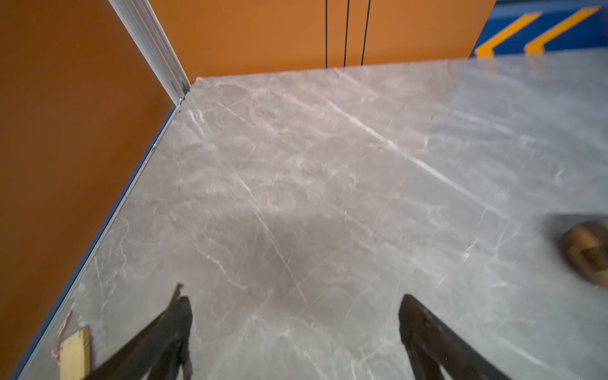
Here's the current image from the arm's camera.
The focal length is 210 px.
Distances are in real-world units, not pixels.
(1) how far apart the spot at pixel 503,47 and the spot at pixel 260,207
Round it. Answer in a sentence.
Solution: That's roughly 52 cm.
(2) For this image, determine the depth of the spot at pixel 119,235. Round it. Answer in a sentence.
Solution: The camera is 28 cm from the spot at pixel 119,235.
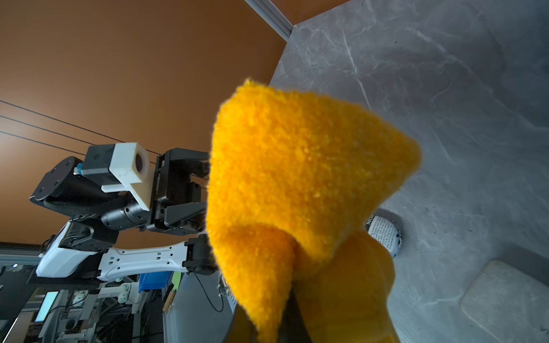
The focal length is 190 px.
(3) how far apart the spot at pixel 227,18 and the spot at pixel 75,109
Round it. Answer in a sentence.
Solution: That's roughly 55 cm.
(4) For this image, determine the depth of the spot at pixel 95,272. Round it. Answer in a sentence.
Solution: The camera is 45 cm from the spot at pixel 95,272.
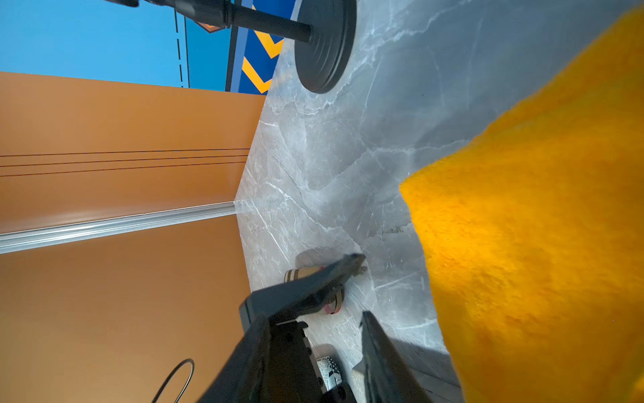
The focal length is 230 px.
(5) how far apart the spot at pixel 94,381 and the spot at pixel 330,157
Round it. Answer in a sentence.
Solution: That's roughly 95 cm.
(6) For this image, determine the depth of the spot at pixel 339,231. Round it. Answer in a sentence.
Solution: The camera is 30 cm from the spot at pixel 339,231.
